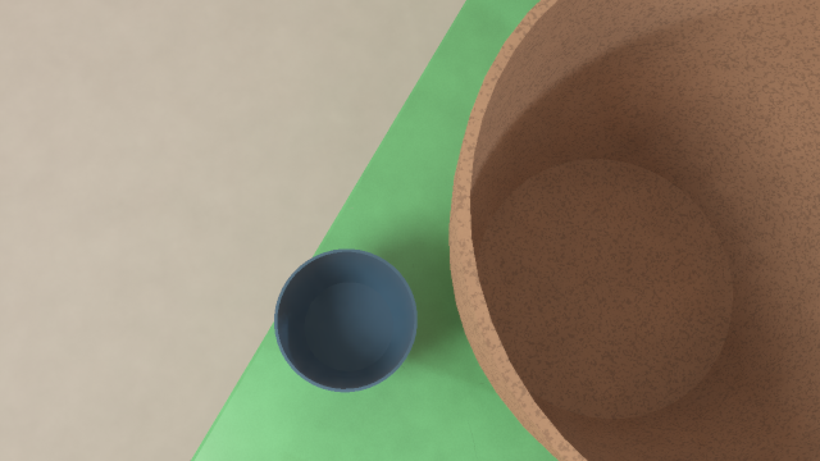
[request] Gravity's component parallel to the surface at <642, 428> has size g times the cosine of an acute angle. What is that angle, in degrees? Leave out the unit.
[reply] 15
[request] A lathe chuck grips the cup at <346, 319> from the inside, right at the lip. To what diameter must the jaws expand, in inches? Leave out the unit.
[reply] 2.5
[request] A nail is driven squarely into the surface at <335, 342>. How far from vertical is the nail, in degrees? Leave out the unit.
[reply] 0
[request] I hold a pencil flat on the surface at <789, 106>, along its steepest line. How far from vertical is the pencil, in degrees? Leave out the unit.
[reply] 9
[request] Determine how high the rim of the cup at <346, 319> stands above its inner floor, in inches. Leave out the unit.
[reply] 1.9
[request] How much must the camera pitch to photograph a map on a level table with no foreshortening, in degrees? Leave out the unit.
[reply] 12
